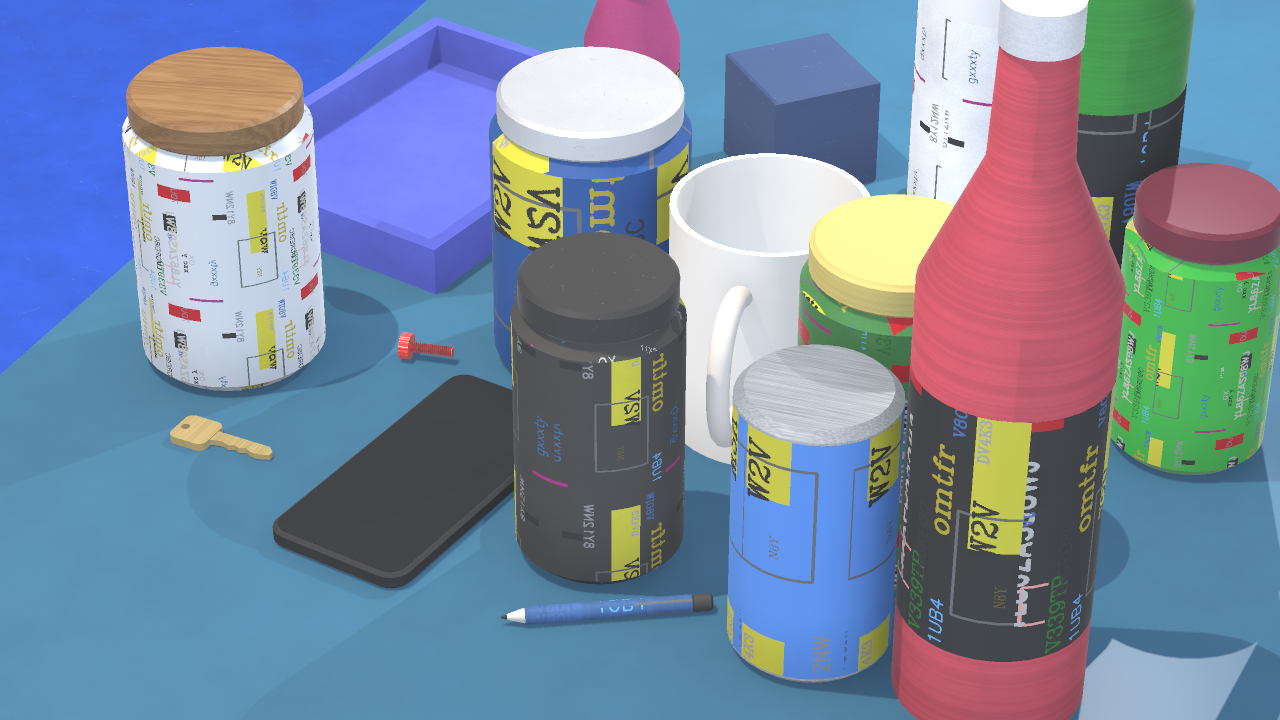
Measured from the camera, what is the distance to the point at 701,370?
52.65 inches

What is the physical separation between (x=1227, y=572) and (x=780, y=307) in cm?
21.6

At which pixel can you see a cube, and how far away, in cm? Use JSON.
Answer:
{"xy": [803, 104], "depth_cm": 151.6}

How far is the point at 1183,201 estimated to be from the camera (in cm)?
130.3

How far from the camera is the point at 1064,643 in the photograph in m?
1.18

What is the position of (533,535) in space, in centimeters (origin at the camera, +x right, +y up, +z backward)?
(-4.4, -7.2, -127.7)

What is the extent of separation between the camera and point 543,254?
1.24m

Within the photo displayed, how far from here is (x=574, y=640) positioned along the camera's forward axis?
125.2cm

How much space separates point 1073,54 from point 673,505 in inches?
11.74

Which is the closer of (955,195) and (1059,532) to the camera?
(1059,532)

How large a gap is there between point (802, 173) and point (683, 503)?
167 millimetres

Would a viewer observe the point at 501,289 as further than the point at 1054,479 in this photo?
Yes

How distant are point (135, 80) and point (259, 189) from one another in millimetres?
76

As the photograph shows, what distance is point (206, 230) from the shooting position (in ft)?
4.42

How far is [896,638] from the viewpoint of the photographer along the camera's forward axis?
121.4 centimetres

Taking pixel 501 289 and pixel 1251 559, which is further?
pixel 501 289

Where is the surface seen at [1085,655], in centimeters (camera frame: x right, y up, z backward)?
(17.3, -11.5, -120.8)

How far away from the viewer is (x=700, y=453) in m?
1.36

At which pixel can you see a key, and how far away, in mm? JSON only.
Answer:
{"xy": [213, 434], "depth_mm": 1366}
